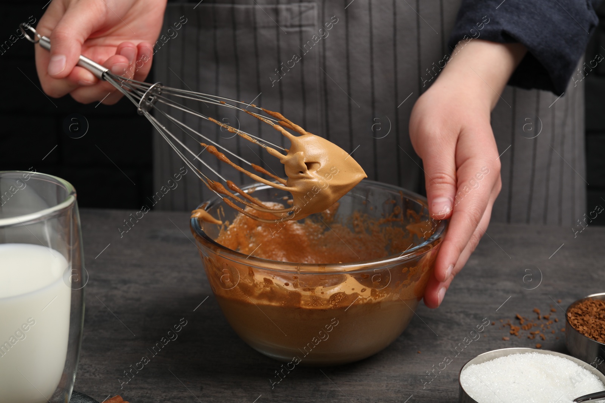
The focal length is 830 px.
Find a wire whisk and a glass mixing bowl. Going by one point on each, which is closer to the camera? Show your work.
Wire whisk: pixel (276, 119), depth ≈ 59.1 cm
Glass mixing bowl: pixel (325, 290), depth ≈ 51.8 cm
Compare the depths: 51.8 < 59.1
Closer: glass mixing bowl
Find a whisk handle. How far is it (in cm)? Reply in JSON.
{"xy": [47, 45], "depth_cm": 63.6}
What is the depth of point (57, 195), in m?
0.48
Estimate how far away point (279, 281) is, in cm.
51.9
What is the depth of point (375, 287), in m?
0.52
